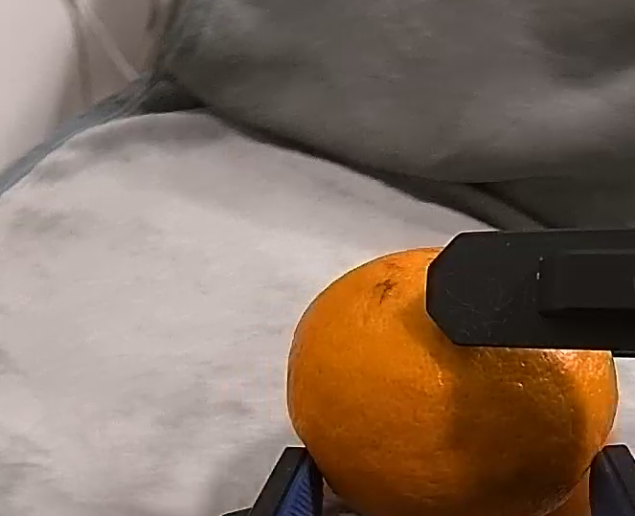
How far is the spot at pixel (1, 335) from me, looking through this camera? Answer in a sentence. Looking through the camera, the spot at pixel (1, 335) is about 7.7 inches away.
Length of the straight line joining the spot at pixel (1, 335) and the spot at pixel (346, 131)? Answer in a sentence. The distance of the spot at pixel (1, 335) from the spot at pixel (346, 131) is about 8.3 inches.
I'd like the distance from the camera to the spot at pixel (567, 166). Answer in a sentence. The distance from the camera to the spot at pixel (567, 166) is 12.2 inches.
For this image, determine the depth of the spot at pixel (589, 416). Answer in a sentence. The z-distance from the camera to the spot at pixel (589, 416) is 3.9 inches.
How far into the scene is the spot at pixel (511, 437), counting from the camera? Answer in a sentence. The camera is separated from the spot at pixel (511, 437) by 3.7 inches.
